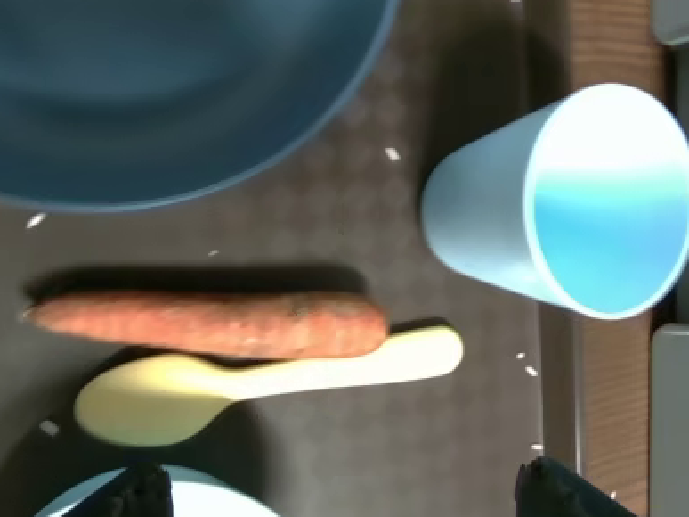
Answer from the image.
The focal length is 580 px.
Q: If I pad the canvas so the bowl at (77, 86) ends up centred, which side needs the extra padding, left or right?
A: left
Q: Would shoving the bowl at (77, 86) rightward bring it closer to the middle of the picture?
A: yes
